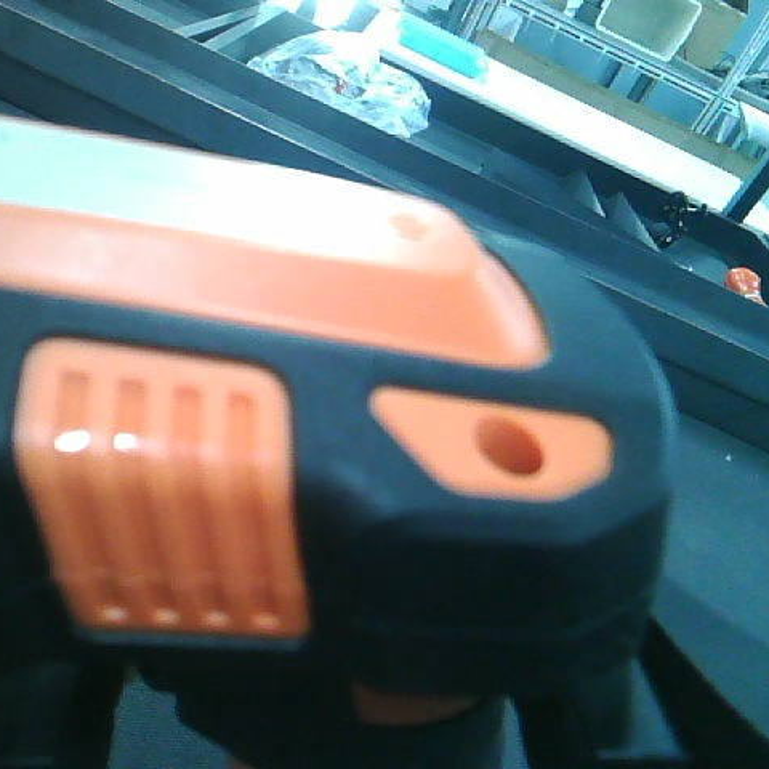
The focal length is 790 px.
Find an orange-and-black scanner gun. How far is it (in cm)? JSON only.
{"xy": [229, 418], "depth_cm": 5.7}
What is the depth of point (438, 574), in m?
0.07
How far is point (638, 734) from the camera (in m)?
0.08
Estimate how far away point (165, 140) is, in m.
0.66
